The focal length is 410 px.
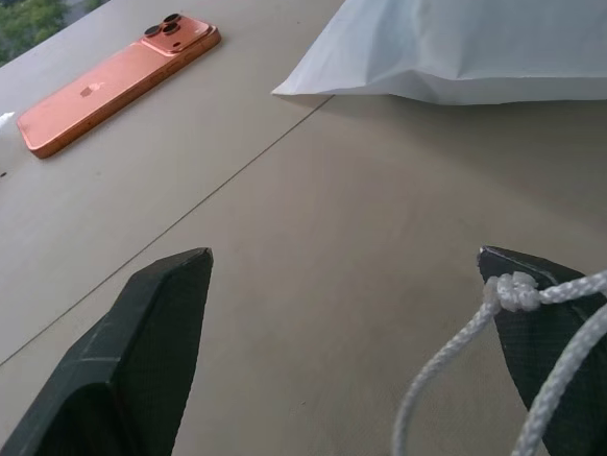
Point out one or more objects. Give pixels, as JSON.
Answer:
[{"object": "knotted white cord", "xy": [509, 291]}]

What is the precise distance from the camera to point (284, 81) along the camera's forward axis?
0.809 feet

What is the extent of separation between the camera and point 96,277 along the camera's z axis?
192 millimetres

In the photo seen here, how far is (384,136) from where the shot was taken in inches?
7.35

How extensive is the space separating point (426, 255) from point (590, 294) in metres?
0.077

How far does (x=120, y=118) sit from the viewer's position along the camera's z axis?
29.1cm

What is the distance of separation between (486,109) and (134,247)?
0.170 metres

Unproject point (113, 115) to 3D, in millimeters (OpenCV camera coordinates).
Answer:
(-138, -82, 298)

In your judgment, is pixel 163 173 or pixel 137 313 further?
pixel 163 173

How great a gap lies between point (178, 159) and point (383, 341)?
0.524 feet

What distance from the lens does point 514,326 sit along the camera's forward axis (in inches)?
3.10

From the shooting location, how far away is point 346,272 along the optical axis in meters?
0.147

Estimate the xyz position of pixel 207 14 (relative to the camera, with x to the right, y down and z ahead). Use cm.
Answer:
(-8.4, -18.8, 36.0)

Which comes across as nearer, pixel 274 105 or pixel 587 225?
pixel 587 225

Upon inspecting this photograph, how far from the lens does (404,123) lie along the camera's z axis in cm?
18.7

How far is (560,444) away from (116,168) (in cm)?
25.1

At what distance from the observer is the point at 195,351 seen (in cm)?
8.3

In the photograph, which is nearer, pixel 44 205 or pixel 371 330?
pixel 371 330
